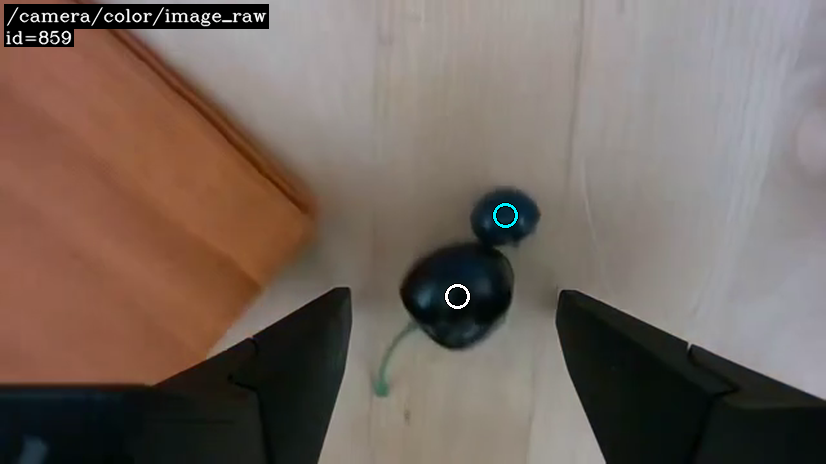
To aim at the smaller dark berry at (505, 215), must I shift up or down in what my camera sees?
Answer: Camera frame says up.
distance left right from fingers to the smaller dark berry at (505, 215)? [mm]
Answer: 11 mm right, roughly.
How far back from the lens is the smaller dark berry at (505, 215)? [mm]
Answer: The smaller dark berry at (505, 215) sits about 100 mm away.
